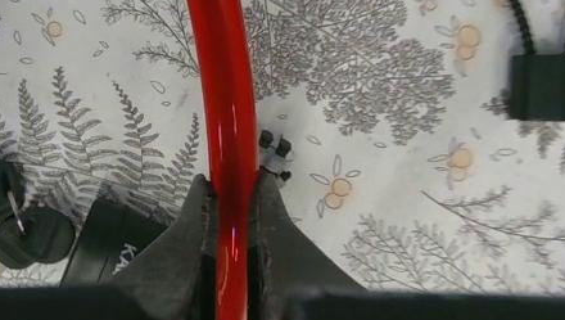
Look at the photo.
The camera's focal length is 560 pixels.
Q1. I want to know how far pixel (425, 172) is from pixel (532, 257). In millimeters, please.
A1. 71 mm

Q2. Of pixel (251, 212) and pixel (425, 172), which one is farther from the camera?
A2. Pixel (425, 172)

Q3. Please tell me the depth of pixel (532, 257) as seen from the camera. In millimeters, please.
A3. 297 mm

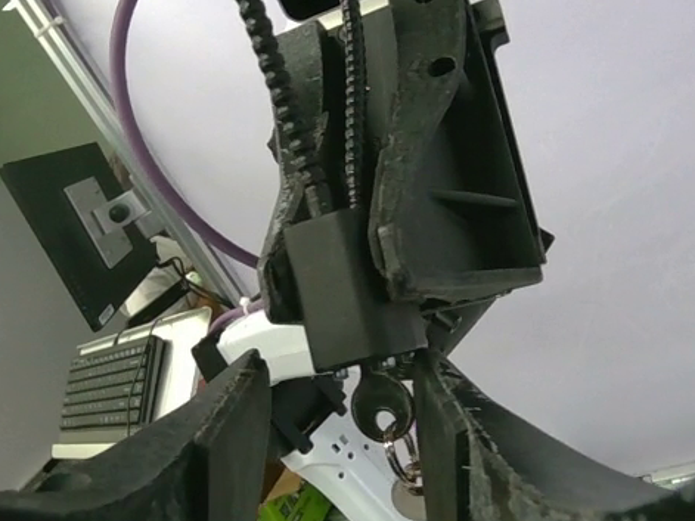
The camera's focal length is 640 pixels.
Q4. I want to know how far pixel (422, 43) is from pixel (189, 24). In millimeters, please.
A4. 613 mm

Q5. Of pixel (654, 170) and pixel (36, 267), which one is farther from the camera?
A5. Pixel (36, 267)

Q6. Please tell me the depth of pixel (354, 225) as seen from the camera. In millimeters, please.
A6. 128 mm

